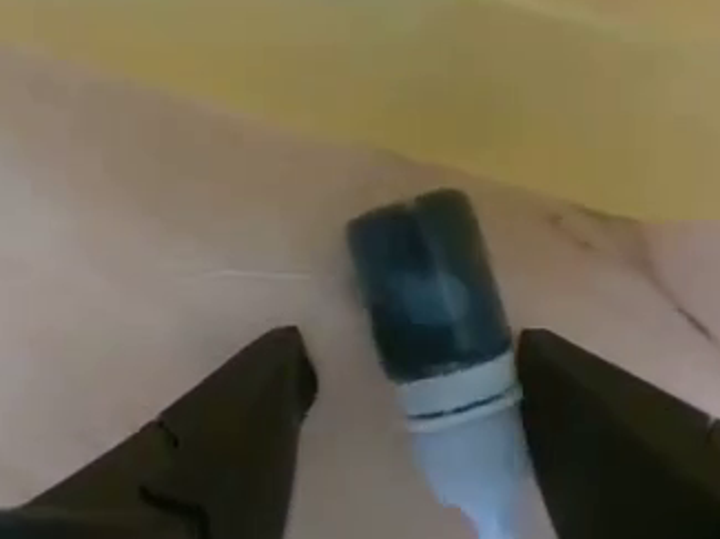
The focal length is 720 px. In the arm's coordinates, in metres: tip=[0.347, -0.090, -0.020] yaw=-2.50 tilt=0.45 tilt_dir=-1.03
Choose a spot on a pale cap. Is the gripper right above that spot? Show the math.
Pale cap: at (468, 429)
Going straight down, the gripper lands at: (408, 355)
Error right in the image: about 0.005 m
Error up in the image: about -0.009 m
Image right, in the arm's axes = (cos(yaw), sin(yaw)) = (cos(-2.50), sin(-2.50)) = (-0.801, -0.598)
Image up, in the arm's axes = (-sin(yaw), cos(yaw)) = (0.598, -0.801)
Move = error right * image right + error up * image up = 0.005 * (-0.801, -0.598) + (-0.009) * (0.598, -0.801) = (-0.009, 0.004) m
Target = tip + move = (0.347, -0.090) + (-0.009, 0.004) = (0.338, -0.086) m
Length of the move = sqrt((-0.009)^2 + 0.004^2) = 0.010 m
Lined up (within 0.02 m)? 0.010 < 0.02, so yes
